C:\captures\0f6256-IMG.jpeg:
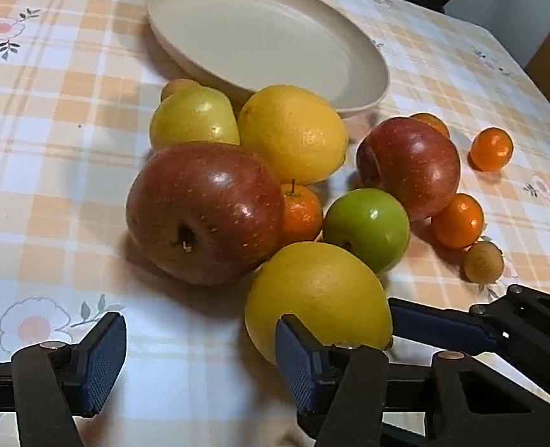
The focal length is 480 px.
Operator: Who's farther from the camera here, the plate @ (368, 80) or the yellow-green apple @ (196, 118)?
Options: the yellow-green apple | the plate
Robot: the plate
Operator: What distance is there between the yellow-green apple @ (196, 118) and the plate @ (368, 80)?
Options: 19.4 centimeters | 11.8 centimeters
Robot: 19.4 centimeters
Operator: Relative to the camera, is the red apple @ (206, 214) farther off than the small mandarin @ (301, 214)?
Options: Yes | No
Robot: No
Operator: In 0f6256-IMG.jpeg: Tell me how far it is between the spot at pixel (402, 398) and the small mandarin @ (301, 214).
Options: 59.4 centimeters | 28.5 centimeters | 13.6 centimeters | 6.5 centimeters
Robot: 13.6 centimeters
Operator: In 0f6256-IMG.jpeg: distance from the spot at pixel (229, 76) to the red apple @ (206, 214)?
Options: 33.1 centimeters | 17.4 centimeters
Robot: 17.4 centimeters
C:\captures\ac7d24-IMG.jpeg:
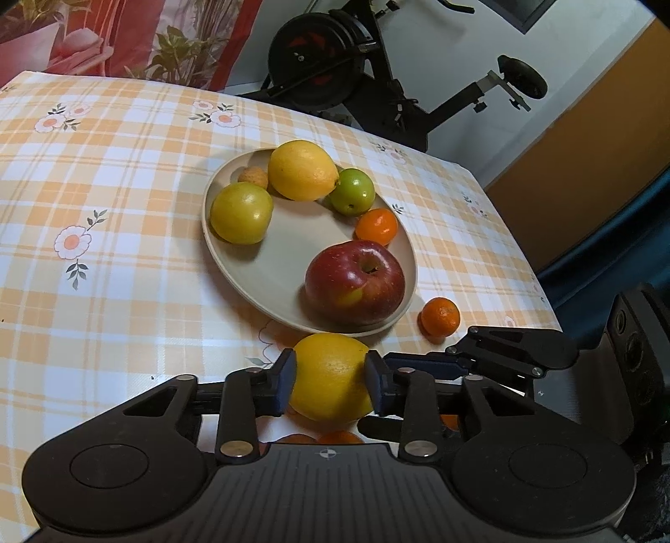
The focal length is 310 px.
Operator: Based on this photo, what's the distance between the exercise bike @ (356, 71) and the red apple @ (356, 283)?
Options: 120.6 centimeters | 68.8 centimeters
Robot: 120.6 centimeters
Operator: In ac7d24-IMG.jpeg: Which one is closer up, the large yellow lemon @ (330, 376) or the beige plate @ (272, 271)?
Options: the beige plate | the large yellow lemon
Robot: the large yellow lemon
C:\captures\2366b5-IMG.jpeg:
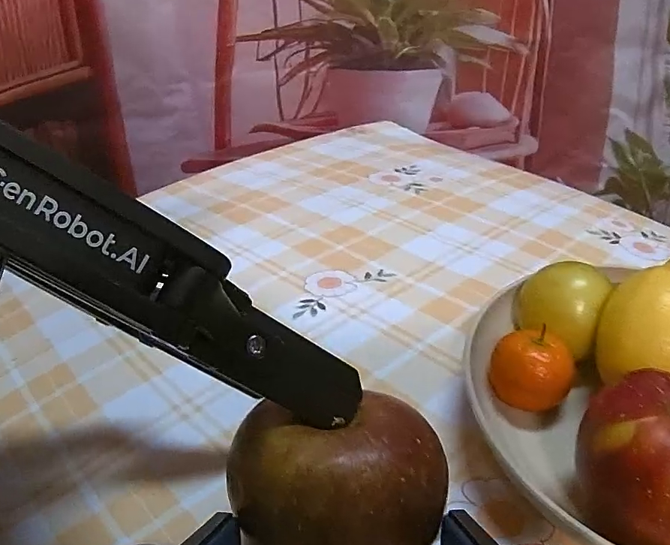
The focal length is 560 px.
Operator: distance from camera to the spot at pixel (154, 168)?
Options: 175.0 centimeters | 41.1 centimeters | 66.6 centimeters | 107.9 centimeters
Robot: 66.6 centimeters
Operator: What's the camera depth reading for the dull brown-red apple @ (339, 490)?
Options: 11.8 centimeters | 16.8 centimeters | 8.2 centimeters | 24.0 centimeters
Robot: 11.8 centimeters
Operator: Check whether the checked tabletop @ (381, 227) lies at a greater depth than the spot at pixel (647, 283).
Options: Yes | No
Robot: Yes
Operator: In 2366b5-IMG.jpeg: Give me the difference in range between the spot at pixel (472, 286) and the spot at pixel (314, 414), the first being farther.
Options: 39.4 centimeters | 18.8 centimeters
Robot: 18.8 centimeters
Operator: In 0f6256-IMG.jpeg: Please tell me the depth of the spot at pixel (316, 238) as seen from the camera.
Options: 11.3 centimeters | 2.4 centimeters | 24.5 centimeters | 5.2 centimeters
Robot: 24.5 centimeters
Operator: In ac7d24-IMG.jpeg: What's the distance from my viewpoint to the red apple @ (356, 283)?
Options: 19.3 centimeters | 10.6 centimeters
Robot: 19.3 centimeters
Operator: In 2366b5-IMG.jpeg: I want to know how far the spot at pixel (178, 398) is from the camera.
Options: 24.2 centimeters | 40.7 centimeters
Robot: 24.2 centimeters
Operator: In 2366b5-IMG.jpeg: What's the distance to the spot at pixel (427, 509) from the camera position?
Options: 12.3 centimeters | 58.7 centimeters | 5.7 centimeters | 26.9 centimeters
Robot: 12.3 centimeters
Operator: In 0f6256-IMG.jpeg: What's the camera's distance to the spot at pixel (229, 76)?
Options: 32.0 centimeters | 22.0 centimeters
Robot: 32.0 centimeters
